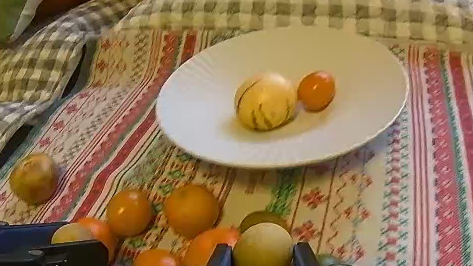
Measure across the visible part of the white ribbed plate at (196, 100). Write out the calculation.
Actual span ≈ 20.8 cm
Edge pixels: (156, 109), (407, 86)
Span in pixels = sqrt((407 - 156)^2 + (109 - 86)^2) = 252 px
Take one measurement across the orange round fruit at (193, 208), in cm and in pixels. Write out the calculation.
Actual span ≈ 3.8 cm
Edge pixels: (168, 223), (215, 196)
Span in pixels = sqrt((215 - 168)^2 + (223 - 196)^2) = 54 px
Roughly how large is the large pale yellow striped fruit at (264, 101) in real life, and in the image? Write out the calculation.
Actual span ≈ 5.1 cm
Edge pixels: (234, 101), (296, 101)
Span in pixels = 296 - 234 = 62 px
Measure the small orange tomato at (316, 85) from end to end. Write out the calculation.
Actual span ≈ 3.5 cm
Edge pixels: (316, 71), (316, 111)
Span in pixels = 111 - 71 = 40 px
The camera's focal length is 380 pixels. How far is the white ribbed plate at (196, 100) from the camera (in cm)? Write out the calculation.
Distance = focal length * actual span / span in pixels = 380 * 20.8 / 252 = 31.4 cm
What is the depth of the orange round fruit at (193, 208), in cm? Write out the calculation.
Distance = focal length * actual span / span in pixels = 380 * 3.8 / 54 = 26.7 cm
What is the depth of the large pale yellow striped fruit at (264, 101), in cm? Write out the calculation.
Distance = focal length * actual span / span in pixels = 380 * 5.1 / 62 = 31.3 cm
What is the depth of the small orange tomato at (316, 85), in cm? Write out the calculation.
Distance = focal length * actual span / span in pixels = 380 * 3.5 / 40 = 33.2 cm
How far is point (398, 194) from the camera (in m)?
0.26
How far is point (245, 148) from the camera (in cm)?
28.1
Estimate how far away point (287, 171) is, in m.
0.29
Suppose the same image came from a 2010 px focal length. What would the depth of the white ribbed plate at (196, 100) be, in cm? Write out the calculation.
Distance = focal length * actual span / span in pixels = 2010 * 20.8 / 252 = 165.9 cm
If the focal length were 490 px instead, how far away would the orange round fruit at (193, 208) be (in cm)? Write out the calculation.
Distance = focal length * actual span / span in pixels = 490 * 3.8 / 54 = 34.5 cm
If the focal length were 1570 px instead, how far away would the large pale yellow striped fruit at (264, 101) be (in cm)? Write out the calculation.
Distance = focal length * actual span / span in pixels = 1570 * 5.1 / 62 = 129.1 cm
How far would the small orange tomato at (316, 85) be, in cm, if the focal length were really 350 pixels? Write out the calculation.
Distance = focal length * actual span / span in pixels = 350 * 3.5 / 40 = 30.6 cm
